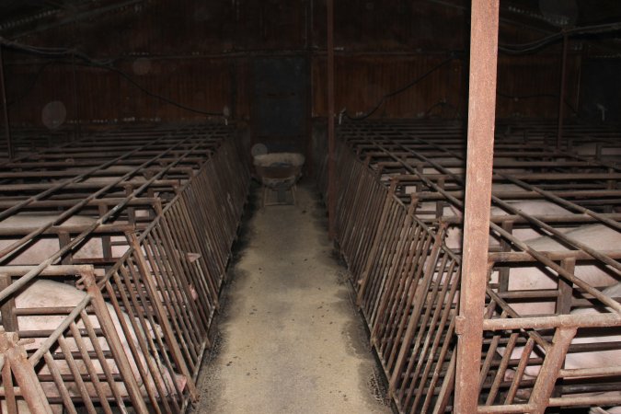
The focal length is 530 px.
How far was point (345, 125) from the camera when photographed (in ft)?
39.6

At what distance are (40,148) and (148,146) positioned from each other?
3273mm

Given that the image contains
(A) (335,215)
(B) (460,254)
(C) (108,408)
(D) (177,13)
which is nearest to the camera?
(C) (108,408)

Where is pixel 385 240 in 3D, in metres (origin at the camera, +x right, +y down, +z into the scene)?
(0.72, 0.33, 5.19)

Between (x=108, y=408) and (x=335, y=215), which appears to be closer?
(x=108, y=408)

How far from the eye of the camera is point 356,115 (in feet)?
46.9

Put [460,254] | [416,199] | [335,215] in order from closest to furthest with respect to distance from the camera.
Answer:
[460,254], [416,199], [335,215]

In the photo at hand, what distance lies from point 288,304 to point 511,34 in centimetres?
1151

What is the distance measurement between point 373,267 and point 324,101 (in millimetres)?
9016

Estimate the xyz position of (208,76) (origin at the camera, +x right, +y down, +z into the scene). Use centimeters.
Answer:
(-268, -342, 1404)

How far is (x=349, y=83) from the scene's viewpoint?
1412 centimetres

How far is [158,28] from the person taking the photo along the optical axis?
13.9 m

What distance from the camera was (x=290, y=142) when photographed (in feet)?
46.8

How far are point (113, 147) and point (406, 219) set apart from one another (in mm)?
6041

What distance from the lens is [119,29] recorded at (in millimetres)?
13945

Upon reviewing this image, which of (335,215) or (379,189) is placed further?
(335,215)

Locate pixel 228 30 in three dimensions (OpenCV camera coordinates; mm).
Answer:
(-2134, -4592, 13930)

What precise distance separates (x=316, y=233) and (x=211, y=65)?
277 inches

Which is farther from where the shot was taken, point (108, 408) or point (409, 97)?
point (409, 97)

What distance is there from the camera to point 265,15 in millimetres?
13852

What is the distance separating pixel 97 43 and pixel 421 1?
8623 mm

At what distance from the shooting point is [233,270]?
23.7ft

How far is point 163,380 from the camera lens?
3.61 m
